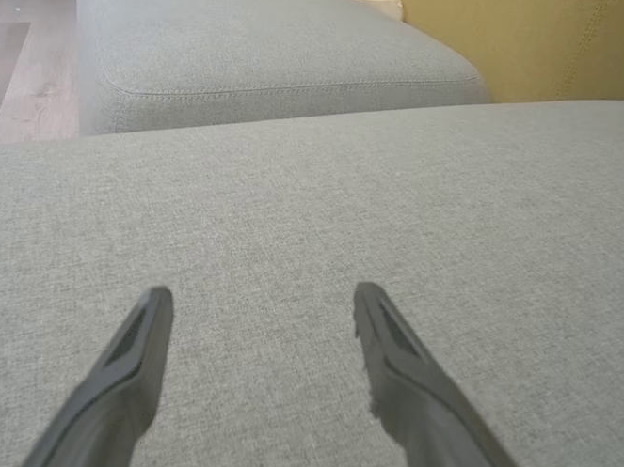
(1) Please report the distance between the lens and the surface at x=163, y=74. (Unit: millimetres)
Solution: 521
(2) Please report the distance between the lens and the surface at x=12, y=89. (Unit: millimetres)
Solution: 1293
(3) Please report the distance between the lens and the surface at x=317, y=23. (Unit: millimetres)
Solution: 690
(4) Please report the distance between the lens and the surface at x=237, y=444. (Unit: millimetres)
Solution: 139
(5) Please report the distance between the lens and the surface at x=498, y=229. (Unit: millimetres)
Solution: 250
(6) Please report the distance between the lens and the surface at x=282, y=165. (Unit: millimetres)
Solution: 290
